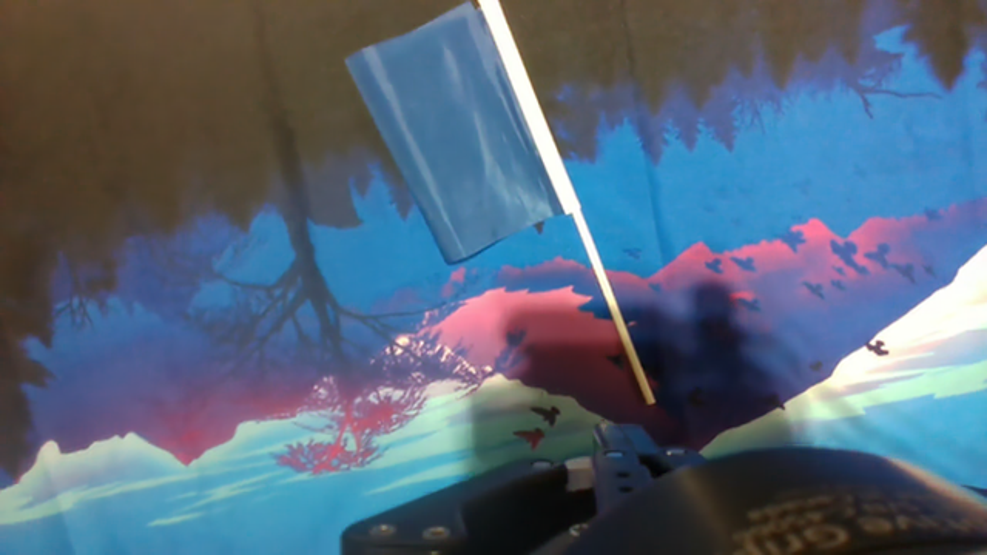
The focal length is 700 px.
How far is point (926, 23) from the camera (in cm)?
44.6
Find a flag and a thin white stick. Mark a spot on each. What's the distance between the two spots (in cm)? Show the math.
Flag: pixel (429, 76), depth ~ 44.7 cm
Thin white stick: pixel (571, 205), depth ~ 45.8 cm
Difference in the image plane ~ 12.3 cm
Depth difference = 45.8 - 44.7 = 1.1 cm
Distance = sqrt(difference in the image plane**2 + depth difference**2) = sqrt(12.3**2 + 1.1**2) = 12.3 cm
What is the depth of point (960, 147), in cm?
45.6
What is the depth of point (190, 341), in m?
0.47
